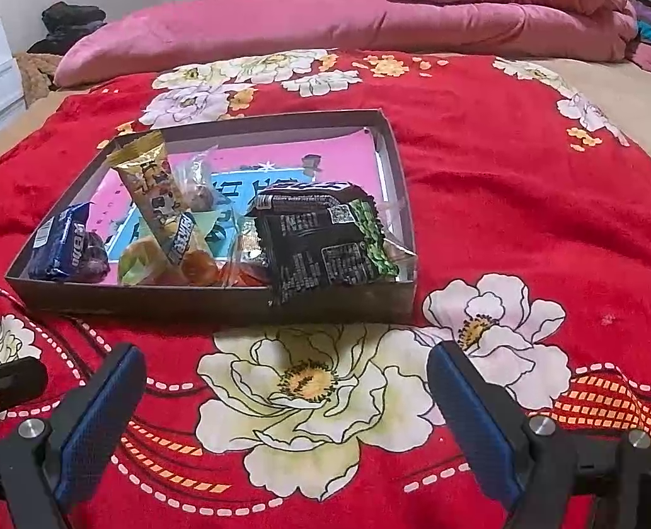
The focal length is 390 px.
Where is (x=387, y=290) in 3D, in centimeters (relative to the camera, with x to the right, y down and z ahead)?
(3.4, 1.4, 20.8)

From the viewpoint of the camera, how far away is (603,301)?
0.665 feet

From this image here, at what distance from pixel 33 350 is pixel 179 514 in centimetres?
16.0

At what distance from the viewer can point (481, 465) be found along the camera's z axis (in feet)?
0.259

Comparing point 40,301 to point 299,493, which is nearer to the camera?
point 299,493

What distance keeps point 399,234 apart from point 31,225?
37.3cm

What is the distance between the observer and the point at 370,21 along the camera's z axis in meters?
0.615

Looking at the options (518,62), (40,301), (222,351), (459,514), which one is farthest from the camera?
(518,62)

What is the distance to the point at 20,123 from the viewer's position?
1.988ft

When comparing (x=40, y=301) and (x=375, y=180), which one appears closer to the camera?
(x=40, y=301)

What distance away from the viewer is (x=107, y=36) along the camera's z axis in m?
0.694

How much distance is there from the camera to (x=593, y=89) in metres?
0.513

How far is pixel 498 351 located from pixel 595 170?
23.8 cm

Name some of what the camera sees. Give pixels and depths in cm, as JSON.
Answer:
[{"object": "black packet", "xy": [322, 241], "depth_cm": 19.4}, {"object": "dark shallow box", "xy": [395, 170], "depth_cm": 29.7}, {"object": "blue biscuit pack", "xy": [63, 241], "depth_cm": 22.8}, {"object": "tall yellow packet", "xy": [154, 192], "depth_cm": 22.0}]

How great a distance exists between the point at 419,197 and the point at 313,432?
7.86 inches

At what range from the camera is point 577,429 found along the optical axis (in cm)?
15.4

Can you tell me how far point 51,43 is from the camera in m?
1.477

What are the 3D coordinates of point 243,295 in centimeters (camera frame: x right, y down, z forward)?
(-4.5, 1.7, 21.3)
